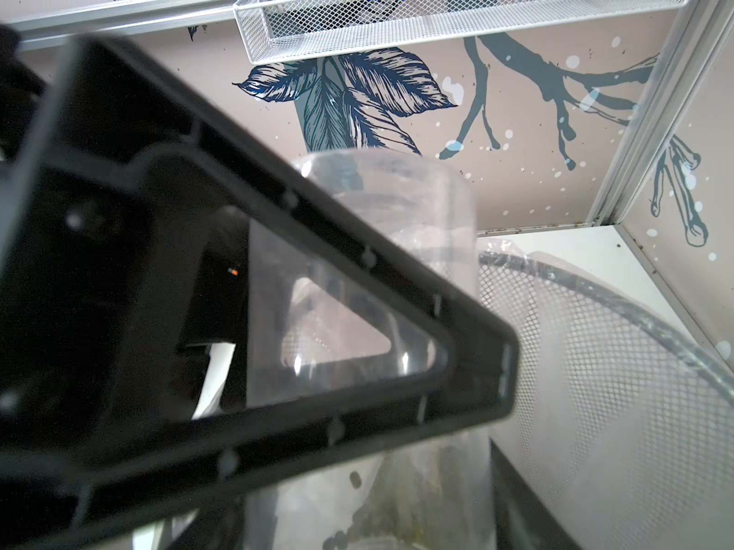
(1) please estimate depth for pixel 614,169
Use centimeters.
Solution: 52.9 cm
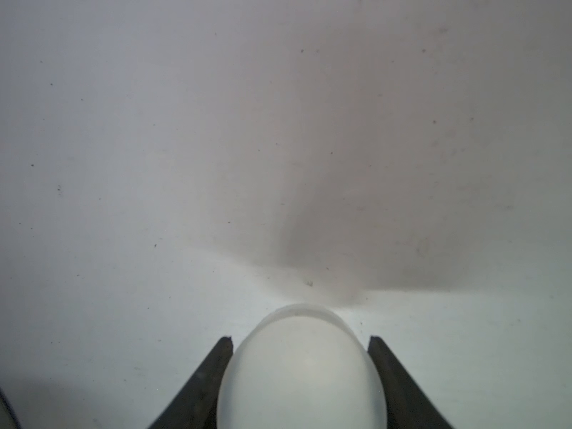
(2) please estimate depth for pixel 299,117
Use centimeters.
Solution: 11.1 cm
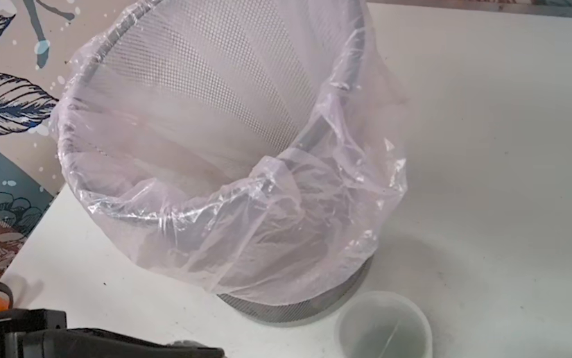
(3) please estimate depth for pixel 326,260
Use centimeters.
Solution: 35.4 cm
